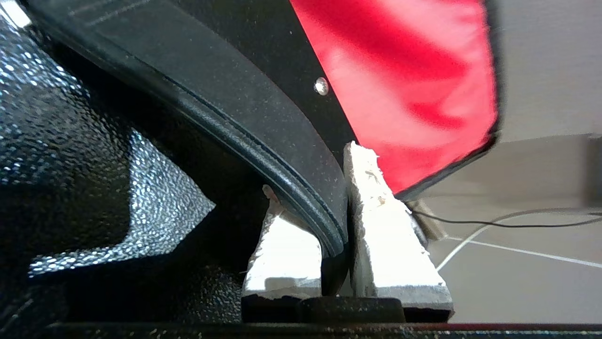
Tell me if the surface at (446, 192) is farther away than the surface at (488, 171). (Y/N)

Y

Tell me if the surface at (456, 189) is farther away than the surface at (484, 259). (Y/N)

N

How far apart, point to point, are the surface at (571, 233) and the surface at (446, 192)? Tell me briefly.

About 0.178 m, straight-line.

